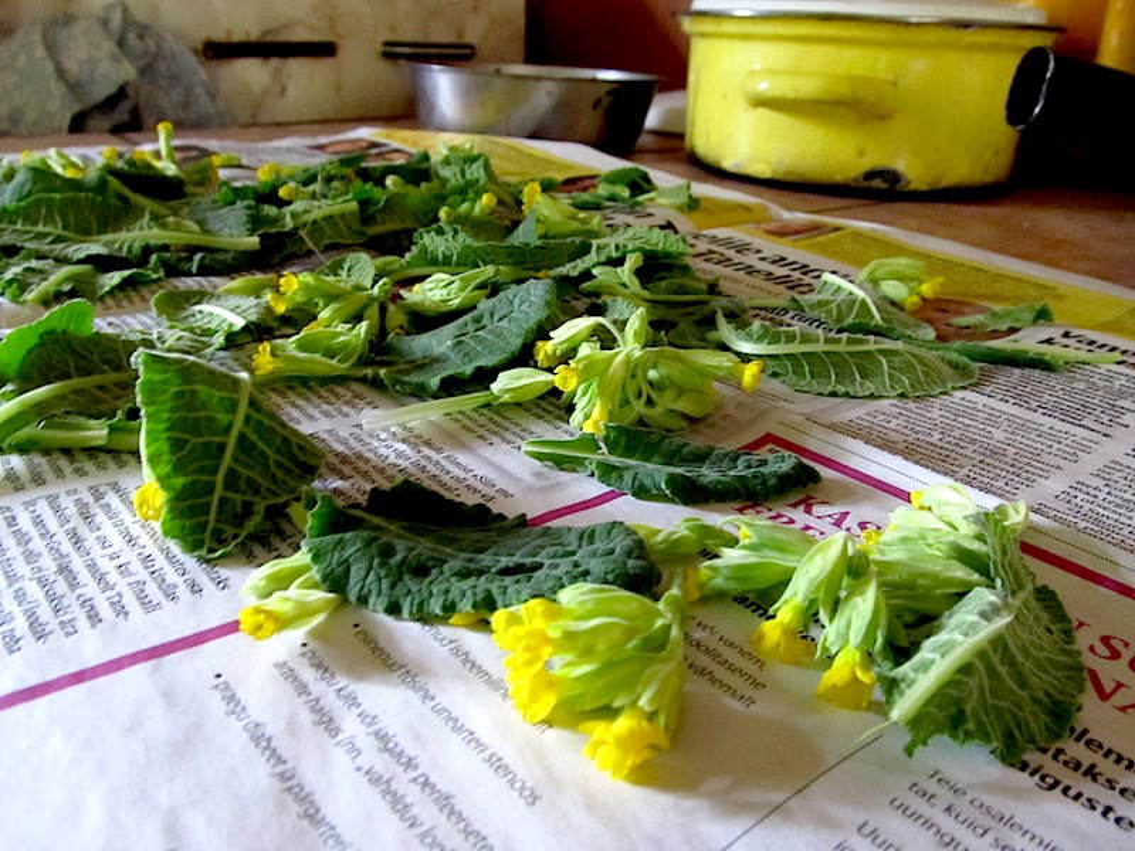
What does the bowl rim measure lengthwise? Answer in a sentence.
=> I make the bowl rim about 19.2 centimeters.
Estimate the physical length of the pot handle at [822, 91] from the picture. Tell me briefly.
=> Around 9.4 centimeters long.
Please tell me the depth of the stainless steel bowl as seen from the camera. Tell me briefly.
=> Maybe 101.8 centimeters.
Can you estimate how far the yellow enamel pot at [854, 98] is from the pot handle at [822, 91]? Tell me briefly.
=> Somewhere around 2.0 centimeters.
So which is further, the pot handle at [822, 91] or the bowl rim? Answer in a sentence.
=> The bowl rim, it's more distant.
